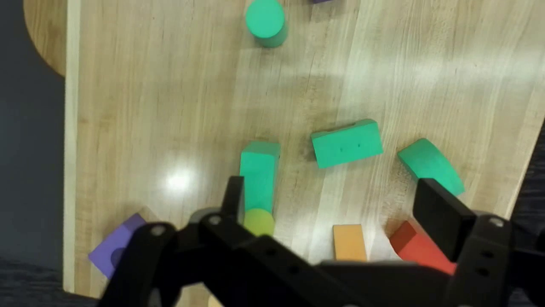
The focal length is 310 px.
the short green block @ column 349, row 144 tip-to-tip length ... 7.4 cm
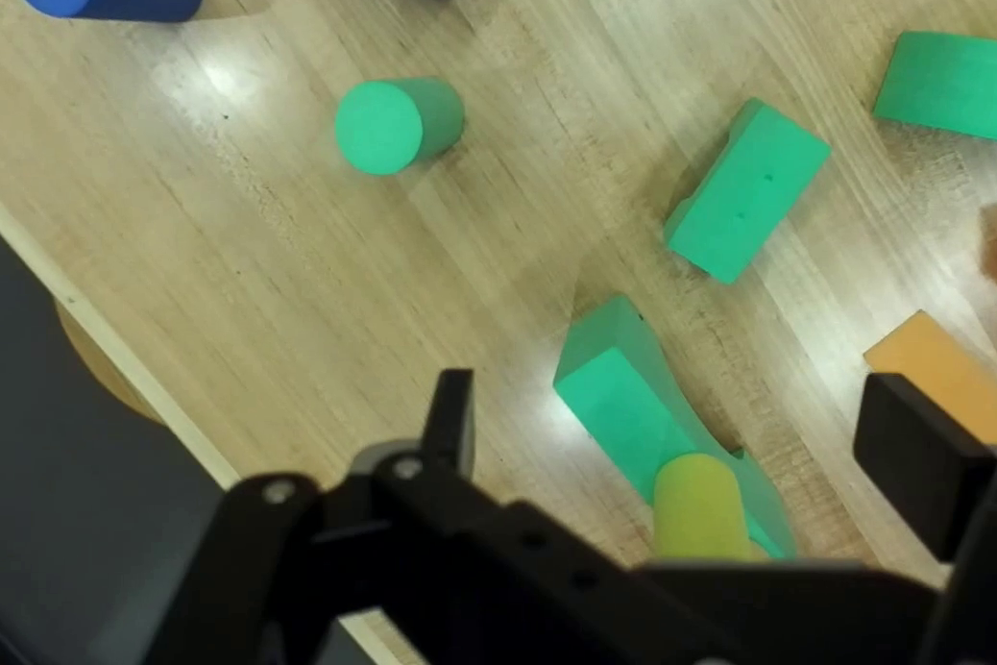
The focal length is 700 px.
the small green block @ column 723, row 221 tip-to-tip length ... 7.4 cm
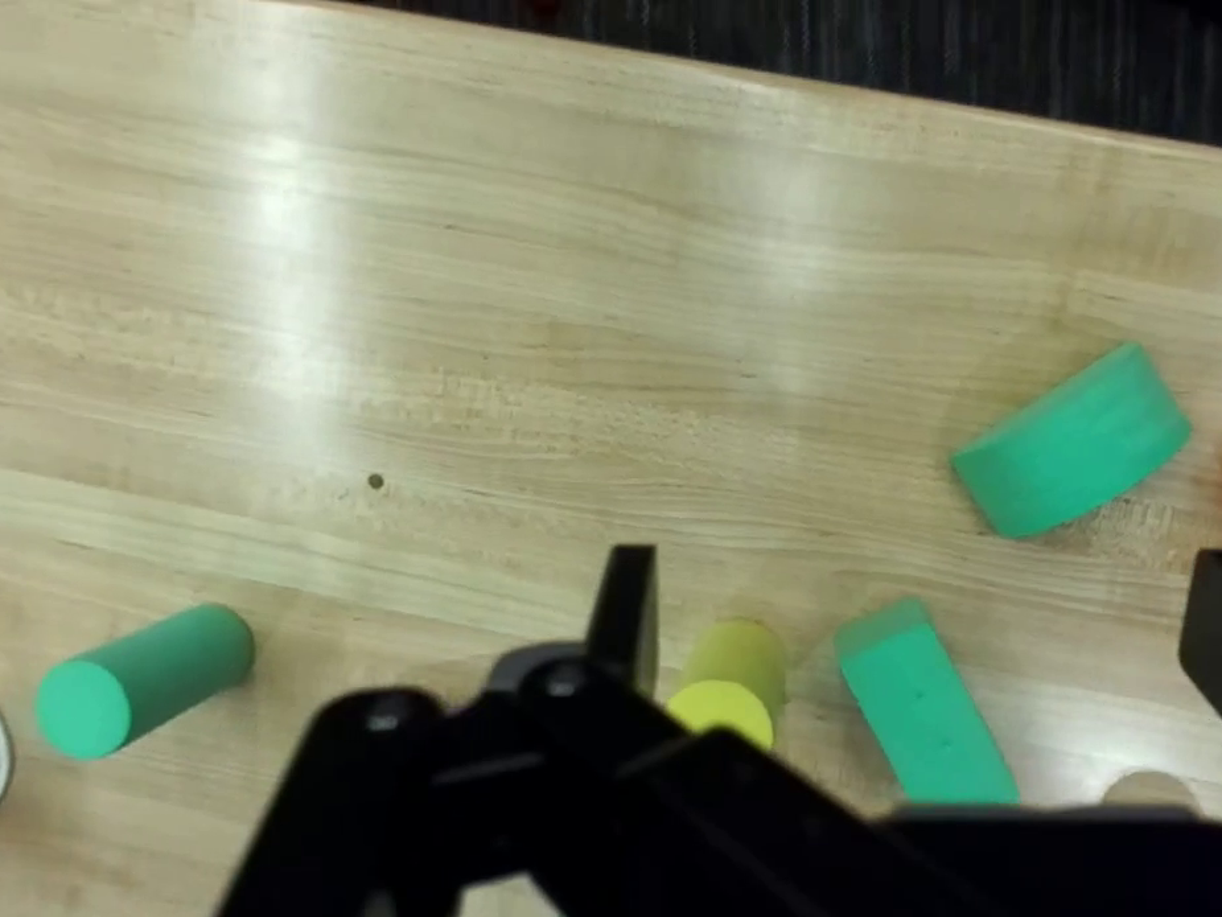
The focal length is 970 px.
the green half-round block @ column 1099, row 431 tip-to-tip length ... 7.7 cm
